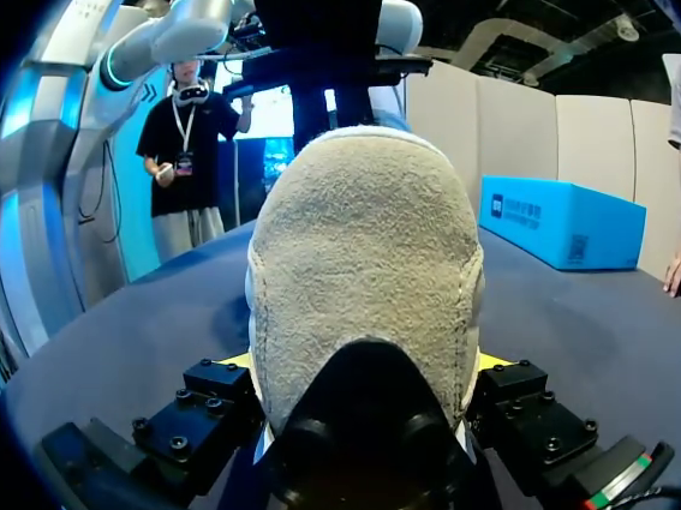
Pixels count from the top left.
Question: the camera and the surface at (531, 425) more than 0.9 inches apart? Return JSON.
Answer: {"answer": true}

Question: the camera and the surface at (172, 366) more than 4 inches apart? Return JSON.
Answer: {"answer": true}

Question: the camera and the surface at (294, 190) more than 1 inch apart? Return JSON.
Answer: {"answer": true}

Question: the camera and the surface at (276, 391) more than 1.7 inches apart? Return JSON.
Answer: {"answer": true}

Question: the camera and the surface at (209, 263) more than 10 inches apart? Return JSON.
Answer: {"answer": true}

